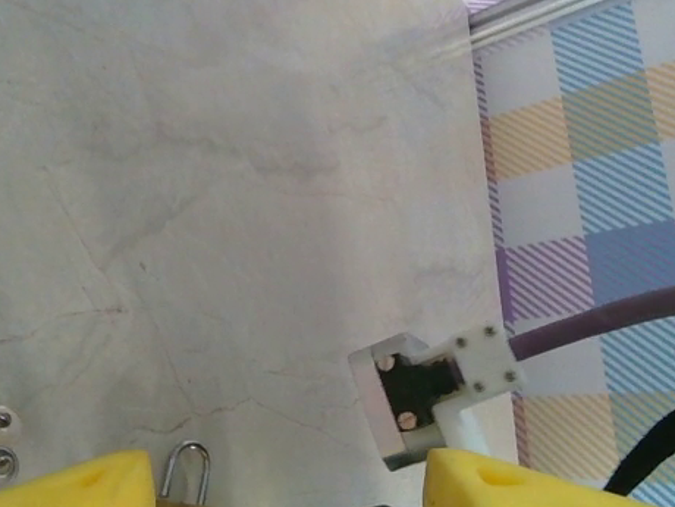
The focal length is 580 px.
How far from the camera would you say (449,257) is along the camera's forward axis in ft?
1.69

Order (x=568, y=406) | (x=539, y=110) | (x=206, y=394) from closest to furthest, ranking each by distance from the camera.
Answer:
(x=206, y=394) → (x=568, y=406) → (x=539, y=110)

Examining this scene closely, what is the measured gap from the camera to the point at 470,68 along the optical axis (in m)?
0.67

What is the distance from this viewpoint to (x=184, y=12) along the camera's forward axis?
27.3 centimetres

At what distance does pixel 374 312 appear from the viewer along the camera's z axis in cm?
38.2

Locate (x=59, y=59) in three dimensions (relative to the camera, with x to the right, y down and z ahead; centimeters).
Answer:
(-10.5, -7.3, 20.8)

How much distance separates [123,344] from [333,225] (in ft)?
0.57

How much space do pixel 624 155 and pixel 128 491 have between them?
700 mm

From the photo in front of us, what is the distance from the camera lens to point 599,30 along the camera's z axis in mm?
709

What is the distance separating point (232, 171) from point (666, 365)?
0.53 m

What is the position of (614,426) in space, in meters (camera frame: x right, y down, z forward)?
(0.286, 0.181, 0.621)

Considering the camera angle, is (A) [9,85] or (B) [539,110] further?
(B) [539,110]

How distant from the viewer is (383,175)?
42.9cm

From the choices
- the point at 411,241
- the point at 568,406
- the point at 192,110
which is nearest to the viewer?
the point at 192,110

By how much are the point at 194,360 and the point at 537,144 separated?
59.5cm

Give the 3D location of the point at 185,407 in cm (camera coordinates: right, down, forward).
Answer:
(-6.3, 6.3, 23.1)

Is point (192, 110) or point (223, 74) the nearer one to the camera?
point (192, 110)

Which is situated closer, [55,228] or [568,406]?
[55,228]

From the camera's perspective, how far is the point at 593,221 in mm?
673

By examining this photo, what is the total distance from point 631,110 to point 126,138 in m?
0.62

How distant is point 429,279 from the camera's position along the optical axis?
0.47 metres

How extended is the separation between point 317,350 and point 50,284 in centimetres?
16.2

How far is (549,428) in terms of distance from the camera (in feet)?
2.14
